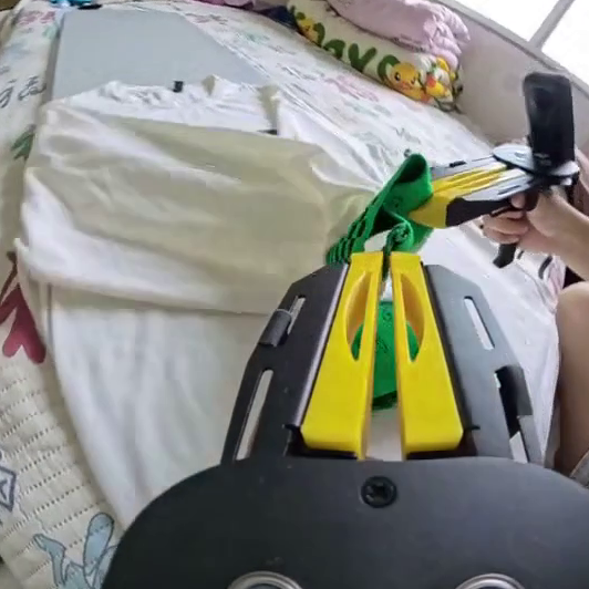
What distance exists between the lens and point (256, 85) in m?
0.593

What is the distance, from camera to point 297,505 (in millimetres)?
51

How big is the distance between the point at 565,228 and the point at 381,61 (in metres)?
1.284

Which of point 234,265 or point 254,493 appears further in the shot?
point 234,265

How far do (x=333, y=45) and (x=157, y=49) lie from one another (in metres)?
0.992

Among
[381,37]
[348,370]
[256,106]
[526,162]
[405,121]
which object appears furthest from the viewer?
[381,37]

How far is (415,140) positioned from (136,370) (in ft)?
2.679

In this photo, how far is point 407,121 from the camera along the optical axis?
829 mm

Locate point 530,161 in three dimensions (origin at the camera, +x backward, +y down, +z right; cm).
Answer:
(-18.9, -11.0, 19.3)

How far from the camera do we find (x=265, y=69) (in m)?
0.711

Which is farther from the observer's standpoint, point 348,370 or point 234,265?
point 234,265

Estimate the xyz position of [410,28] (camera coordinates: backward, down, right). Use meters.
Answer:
(-0.940, -1.131, 0.417)

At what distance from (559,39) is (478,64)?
590 millimetres

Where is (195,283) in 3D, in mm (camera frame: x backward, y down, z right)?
(-260, -7, -83)

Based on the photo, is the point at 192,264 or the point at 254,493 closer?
the point at 254,493

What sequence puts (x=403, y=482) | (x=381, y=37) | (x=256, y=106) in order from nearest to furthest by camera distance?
1. (x=403, y=482)
2. (x=256, y=106)
3. (x=381, y=37)

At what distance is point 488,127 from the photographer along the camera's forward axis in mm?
1372

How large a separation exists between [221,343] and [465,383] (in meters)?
0.199

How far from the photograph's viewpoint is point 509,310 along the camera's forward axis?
1.116 feet

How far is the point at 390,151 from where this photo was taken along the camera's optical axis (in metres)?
0.599

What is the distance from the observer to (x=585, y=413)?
347mm

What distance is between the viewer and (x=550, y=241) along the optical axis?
23.7 cm

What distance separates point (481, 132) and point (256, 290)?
1.692 m
